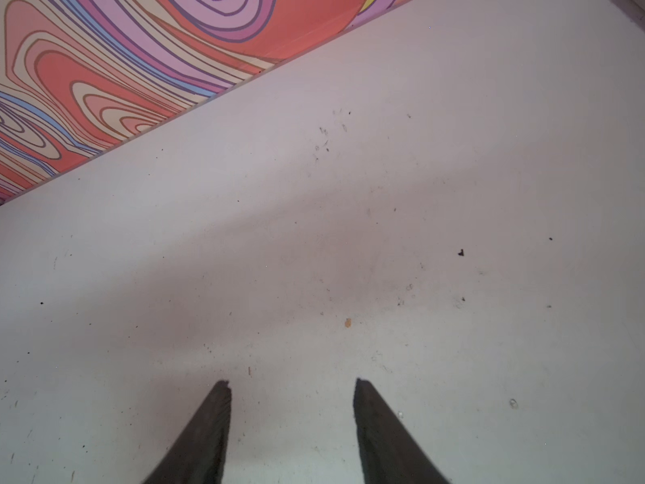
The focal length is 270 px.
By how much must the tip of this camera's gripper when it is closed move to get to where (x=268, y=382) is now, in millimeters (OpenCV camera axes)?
(-41, 78, 167)

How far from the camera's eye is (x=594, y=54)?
29.3 cm

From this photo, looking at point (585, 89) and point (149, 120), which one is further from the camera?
point (149, 120)

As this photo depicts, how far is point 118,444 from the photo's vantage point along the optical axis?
0.276m

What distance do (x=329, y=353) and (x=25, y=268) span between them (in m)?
0.593

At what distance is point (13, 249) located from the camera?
0.472 metres

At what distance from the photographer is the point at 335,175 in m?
0.325

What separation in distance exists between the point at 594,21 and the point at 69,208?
0.782m

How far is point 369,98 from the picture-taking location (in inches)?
13.85

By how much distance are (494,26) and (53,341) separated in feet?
2.300

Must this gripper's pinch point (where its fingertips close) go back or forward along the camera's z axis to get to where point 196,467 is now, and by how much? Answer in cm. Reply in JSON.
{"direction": "back", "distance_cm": 3.5}

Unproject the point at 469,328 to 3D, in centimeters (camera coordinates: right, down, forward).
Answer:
(11.7, 6.6, 23.7)

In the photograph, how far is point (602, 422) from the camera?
20.1cm

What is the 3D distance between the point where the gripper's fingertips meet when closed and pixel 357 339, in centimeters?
17.0

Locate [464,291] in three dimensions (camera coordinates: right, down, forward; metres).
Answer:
(0.118, 0.039, 0.248)

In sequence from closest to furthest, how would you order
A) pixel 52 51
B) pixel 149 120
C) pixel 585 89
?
pixel 585 89, pixel 52 51, pixel 149 120

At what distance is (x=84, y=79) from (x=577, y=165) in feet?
2.202

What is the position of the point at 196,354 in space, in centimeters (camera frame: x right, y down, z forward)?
(-14.3, 11.9, 29.0)

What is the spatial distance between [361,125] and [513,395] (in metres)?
0.284

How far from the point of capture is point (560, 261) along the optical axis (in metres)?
0.239

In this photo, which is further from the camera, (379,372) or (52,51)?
(52,51)

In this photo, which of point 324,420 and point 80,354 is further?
point 80,354

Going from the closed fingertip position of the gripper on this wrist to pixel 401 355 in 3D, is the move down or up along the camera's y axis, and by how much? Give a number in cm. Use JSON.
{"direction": "down", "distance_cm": 4.1}

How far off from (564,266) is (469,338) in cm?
8.9

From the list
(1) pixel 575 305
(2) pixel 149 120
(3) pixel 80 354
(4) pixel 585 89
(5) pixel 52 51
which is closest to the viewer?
(1) pixel 575 305

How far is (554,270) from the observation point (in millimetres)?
237

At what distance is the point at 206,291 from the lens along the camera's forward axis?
1.036 feet
